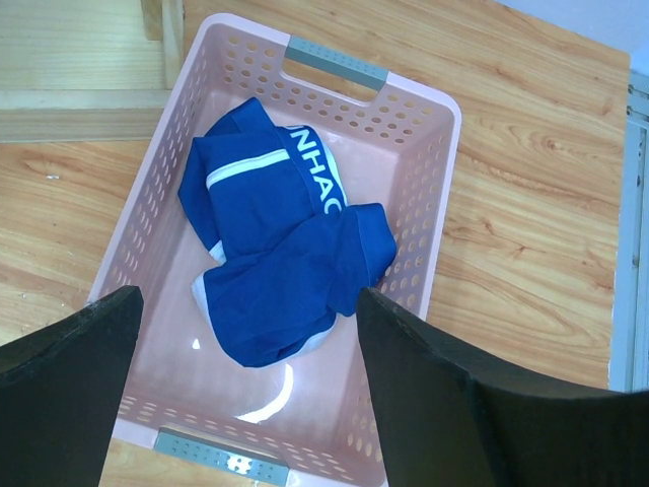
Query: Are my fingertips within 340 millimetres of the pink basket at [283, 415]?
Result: Yes
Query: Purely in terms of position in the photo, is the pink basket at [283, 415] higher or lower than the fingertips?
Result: Lower
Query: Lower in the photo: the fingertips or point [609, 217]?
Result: The fingertips
